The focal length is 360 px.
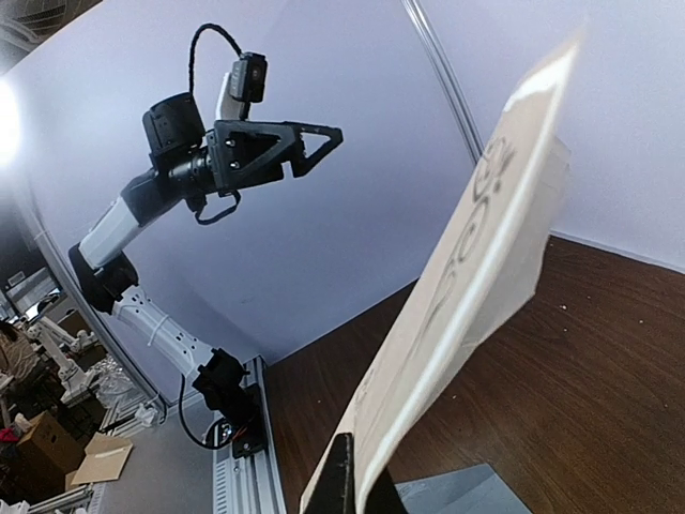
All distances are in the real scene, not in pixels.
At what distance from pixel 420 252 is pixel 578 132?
0.475 meters

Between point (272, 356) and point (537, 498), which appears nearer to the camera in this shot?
point (537, 498)

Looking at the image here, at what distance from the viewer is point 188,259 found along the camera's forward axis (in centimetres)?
73.6

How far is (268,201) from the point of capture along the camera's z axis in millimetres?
761

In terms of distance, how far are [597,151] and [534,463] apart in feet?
1.711

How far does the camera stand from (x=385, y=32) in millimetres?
745

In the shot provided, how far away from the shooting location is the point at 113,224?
17.92 inches

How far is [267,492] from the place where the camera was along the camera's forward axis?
45.7 centimetres

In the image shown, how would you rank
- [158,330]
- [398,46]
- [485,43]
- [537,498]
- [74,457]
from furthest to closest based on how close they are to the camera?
[74,457] > [398,46] > [485,43] > [158,330] > [537,498]

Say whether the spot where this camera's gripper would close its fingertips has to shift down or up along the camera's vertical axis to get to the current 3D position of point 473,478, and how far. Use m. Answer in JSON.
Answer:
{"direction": "down", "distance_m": 0.205}

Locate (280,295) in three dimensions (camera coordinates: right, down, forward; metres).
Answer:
(-0.151, 0.092, 0.814)

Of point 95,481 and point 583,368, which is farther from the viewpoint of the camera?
point 95,481

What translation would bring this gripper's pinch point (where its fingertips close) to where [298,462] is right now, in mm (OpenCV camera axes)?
(-78, 266, 404)

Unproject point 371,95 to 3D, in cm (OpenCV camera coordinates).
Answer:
(5.5, -36.0, 77.2)

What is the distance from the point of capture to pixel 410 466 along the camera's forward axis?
1.345 feet

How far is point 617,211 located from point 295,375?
709 mm

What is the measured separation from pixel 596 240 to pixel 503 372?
37.3 cm

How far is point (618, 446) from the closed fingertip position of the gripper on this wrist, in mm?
388

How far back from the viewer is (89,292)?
513 millimetres

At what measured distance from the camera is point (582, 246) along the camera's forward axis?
628 millimetres

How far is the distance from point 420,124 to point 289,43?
358 millimetres

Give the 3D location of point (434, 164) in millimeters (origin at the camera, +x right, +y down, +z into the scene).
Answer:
(211, -220, 855)

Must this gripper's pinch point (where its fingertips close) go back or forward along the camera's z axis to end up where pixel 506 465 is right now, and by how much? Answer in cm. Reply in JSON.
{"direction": "forward", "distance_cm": 25.4}

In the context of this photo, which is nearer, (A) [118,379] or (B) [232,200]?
(B) [232,200]

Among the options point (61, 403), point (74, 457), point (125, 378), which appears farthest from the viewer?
point (61, 403)

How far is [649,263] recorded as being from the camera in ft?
1.595

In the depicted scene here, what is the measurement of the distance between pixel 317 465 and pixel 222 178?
0.419 meters
